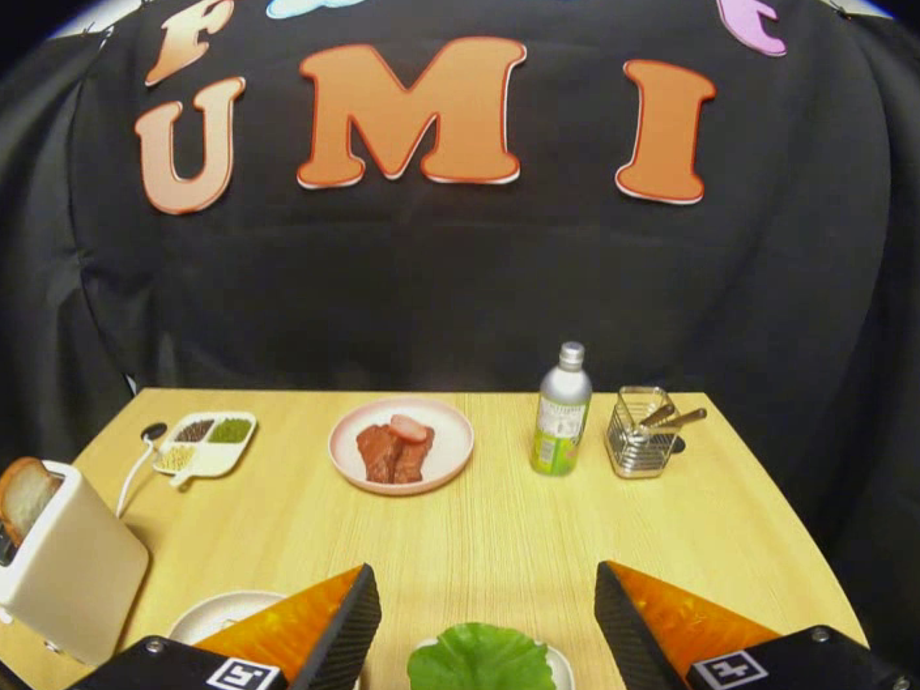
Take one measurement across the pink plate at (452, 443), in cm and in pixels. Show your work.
Real span: about 21.5 cm
Edge pixels: (329, 445), (472, 445)
Span in pixels = 472 - 329 = 143 px
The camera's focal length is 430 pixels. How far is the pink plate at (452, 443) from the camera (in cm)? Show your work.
Distance from the camera = focal length * real span / span in pixels = 430 * 21.5 / 143 = 64.7 cm
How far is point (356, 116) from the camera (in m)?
0.544
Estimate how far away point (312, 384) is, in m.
0.892
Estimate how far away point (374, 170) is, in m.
0.615
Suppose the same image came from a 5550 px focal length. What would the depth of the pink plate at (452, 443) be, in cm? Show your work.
Distance from the camera = focal length * real span / span in pixels = 5550 * 21.5 / 143 = 834.4 cm
